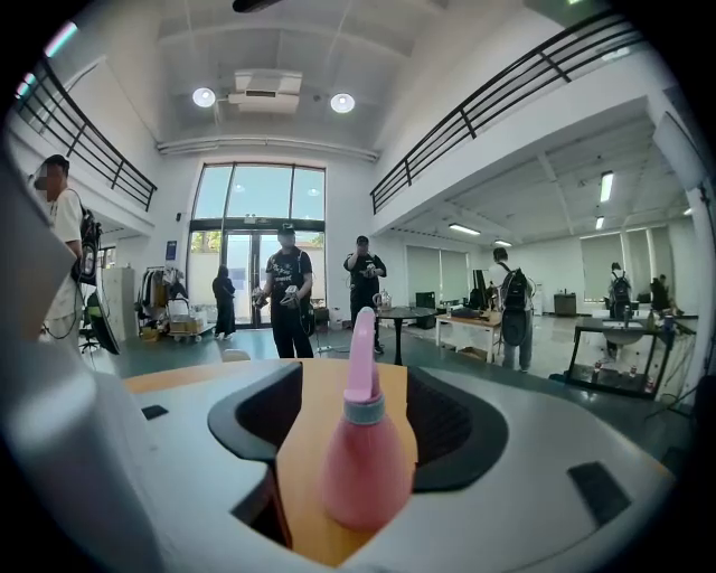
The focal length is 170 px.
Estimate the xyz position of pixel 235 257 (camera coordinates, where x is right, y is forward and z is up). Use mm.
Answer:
(-2376, 2873, 579)

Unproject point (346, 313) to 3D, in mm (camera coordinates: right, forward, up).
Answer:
(-221, 3414, -539)

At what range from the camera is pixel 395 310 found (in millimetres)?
1508

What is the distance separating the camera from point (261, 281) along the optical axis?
303.1 cm

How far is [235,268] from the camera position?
2.874 m

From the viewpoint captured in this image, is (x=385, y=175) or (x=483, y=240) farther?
(x=483, y=240)

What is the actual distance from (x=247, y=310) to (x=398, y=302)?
3.215 m

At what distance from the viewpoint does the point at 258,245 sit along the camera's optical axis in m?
3.027

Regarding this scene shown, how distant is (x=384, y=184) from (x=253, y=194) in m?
2.750

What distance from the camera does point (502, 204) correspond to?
2051 mm

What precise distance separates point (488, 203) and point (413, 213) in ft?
4.113

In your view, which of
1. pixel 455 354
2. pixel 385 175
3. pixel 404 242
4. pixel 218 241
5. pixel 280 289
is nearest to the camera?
pixel 280 289

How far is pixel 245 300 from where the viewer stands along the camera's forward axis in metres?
2.933

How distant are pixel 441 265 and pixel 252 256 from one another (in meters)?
4.604

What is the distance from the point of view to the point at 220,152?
8.004 feet

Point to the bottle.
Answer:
(364, 459)

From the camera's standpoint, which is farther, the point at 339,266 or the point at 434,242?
the point at 434,242

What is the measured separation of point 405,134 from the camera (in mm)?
2391
